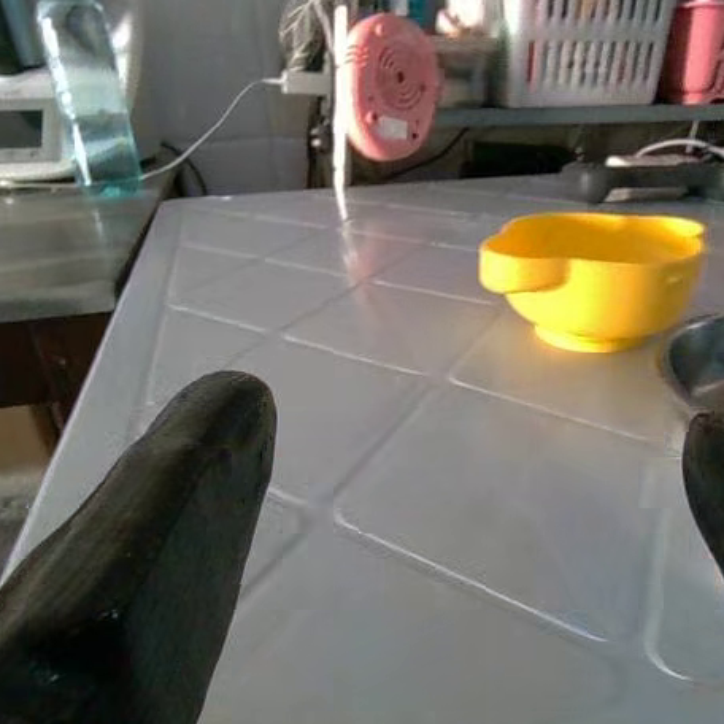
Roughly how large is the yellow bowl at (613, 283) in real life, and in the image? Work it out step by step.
True size ≈ 10.5 cm
Edge pixels: (480, 277), (693, 287)
Apparent size = √((693 − 480)² + (287 − 277)²) = 213 px
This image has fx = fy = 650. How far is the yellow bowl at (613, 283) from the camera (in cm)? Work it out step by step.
Depth = focal length × true size / apparent size = 650 × 10.5 / 213 = 32.0 cm
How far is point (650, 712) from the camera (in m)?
0.15
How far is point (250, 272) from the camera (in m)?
0.47
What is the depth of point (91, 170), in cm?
72.5
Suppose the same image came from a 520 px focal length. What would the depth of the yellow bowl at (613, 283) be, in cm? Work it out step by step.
Depth = focal length × true size / apparent size = 520 × 10.5 / 213 = 25.6 cm
